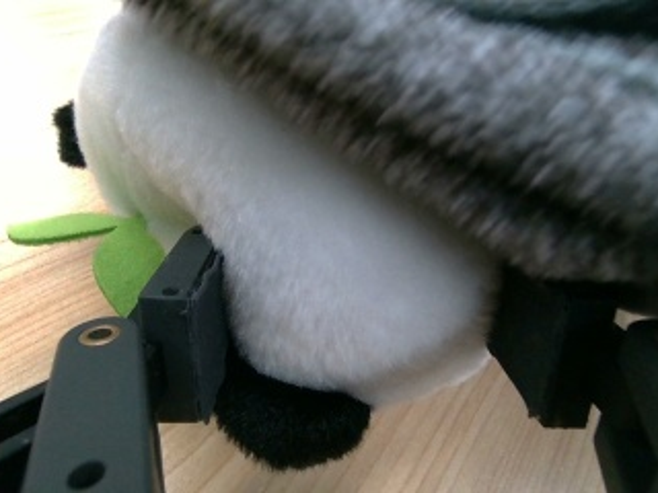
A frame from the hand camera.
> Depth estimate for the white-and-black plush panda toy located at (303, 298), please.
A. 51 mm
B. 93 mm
B
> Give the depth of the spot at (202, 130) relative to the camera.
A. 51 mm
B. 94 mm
B
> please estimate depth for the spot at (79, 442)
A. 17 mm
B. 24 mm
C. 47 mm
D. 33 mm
C
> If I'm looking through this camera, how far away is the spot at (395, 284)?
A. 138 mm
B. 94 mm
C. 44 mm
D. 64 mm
B
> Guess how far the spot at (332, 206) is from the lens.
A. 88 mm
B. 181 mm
A
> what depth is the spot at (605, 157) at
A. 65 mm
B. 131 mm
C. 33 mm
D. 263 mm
A
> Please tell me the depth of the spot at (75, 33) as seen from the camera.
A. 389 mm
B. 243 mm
B
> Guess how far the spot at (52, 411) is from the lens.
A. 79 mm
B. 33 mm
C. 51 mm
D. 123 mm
C
